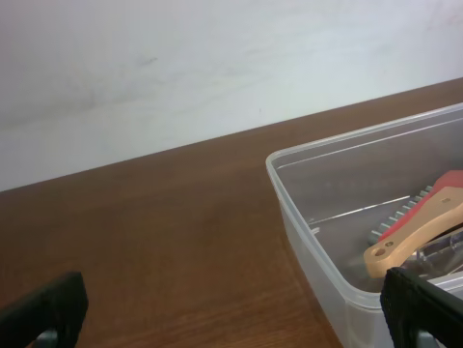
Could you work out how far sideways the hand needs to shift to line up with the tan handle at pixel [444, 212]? Measured left/right from the fingertips, the tan handle at pixel [444, 212] sits 191 mm right.
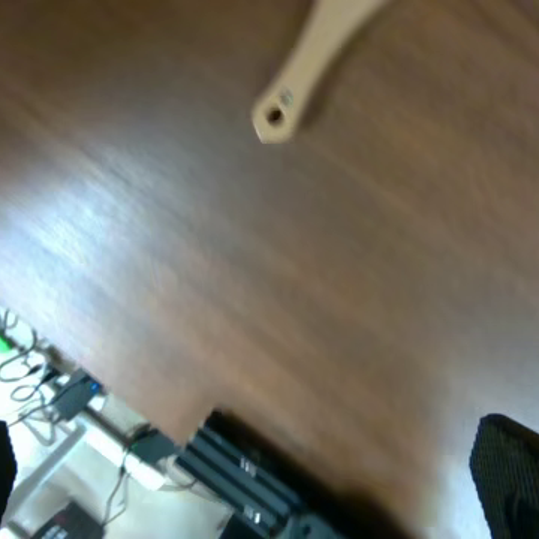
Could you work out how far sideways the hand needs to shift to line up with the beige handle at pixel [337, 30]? Measured left/right from the fingertips, the beige handle at pixel [337, 30] sits 48 mm right.
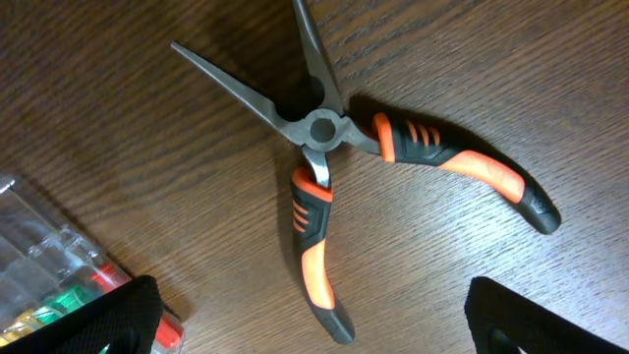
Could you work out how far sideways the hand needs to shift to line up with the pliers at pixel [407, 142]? Measured left/right from the fingertips, the pliers at pixel [407, 142] sits 35 mm right.
